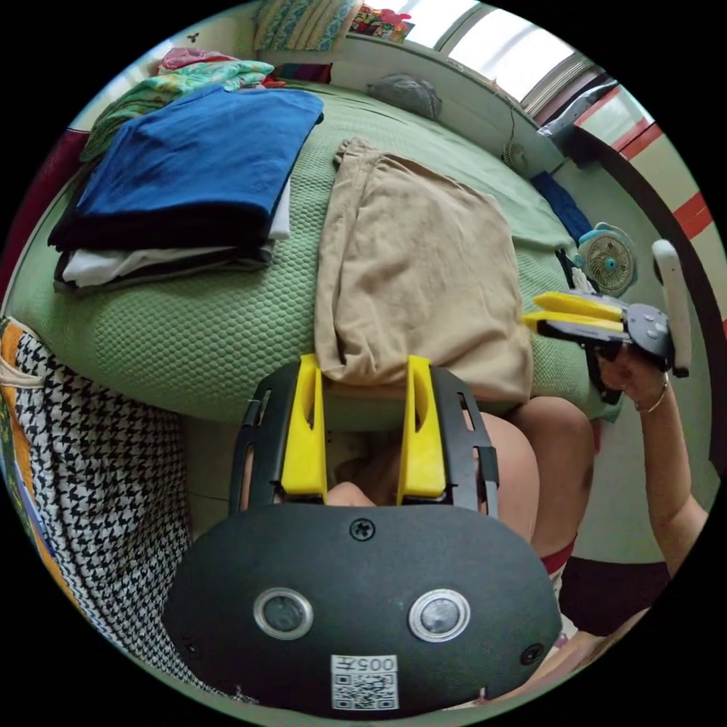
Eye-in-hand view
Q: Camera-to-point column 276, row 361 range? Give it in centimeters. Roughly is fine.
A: 17
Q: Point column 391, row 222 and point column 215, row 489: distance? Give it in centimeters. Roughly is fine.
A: 74
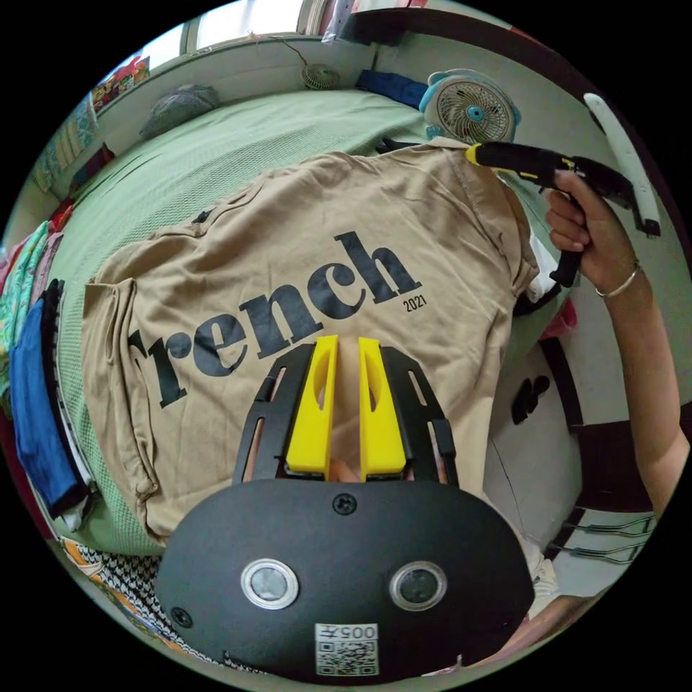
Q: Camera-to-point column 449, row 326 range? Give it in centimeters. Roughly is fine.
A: 20
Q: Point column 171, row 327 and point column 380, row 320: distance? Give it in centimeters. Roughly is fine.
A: 22
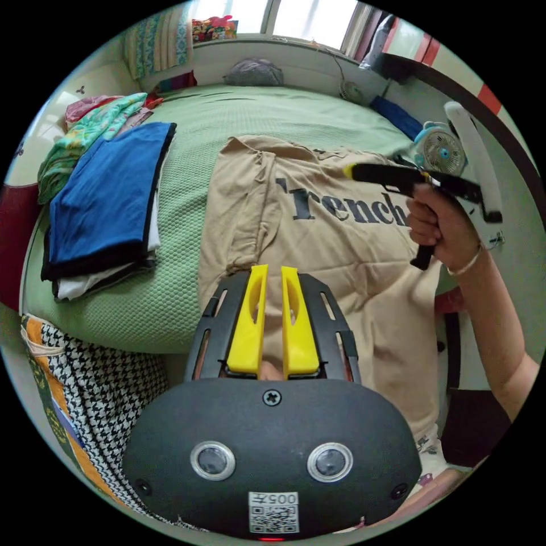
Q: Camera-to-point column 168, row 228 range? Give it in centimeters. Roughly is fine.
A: 22
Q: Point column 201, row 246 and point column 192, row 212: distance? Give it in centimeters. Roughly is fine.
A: 7
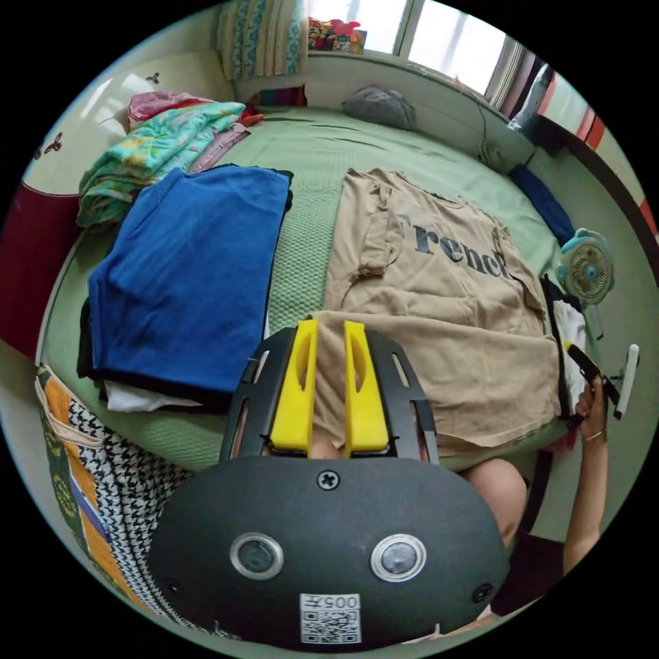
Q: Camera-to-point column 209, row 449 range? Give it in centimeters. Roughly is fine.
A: 19
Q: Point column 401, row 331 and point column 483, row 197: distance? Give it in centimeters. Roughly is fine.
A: 74
